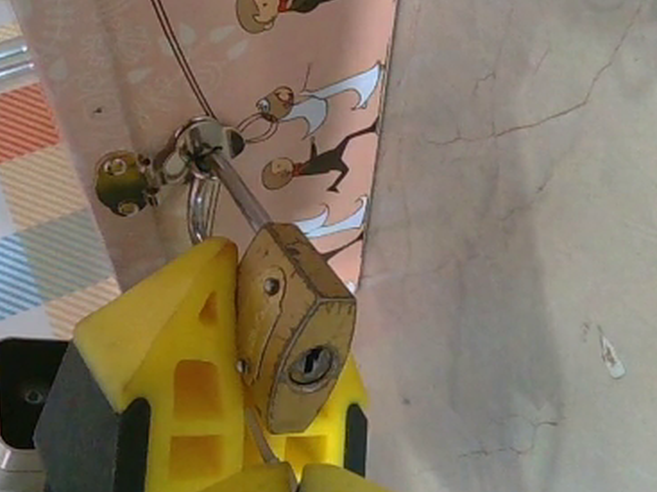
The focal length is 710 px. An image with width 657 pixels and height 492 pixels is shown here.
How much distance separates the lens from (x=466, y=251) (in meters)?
0.189

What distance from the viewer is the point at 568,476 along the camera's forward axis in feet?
0.606

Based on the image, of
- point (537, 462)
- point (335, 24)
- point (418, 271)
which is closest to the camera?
point (335, 24)

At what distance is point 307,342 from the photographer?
12.4cm

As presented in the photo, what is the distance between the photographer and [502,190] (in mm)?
163

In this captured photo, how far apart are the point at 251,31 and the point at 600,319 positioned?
0.097 metres

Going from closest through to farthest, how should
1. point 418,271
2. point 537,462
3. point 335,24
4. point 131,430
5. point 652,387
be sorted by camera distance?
1. point 131,430
2. point 652,387
3. point 335,24
4. point 537,462
5. point 418,271

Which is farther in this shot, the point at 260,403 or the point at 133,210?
the point at 133,210

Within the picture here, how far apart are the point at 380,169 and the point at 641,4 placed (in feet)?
0.376

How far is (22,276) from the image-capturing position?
71.5 centimetres

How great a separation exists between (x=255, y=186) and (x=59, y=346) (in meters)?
0.084

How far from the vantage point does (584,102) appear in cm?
12.8

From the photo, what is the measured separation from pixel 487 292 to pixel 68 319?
0.609 meters

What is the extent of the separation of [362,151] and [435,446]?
0.120 metres

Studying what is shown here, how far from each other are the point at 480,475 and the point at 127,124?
0.535ft

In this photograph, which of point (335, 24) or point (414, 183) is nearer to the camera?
point (335, 24)

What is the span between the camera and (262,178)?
0.197 meters

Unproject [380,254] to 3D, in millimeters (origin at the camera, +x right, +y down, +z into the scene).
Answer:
(18, 3, 245)

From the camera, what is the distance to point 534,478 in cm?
20.2

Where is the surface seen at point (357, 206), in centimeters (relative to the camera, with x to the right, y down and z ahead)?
(0.9, -1.3, 23.5)

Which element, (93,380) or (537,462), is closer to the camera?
(93,380)

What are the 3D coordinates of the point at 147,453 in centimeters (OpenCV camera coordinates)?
(-3.1, 3.5, 11.7)

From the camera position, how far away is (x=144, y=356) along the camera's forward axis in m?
0.118
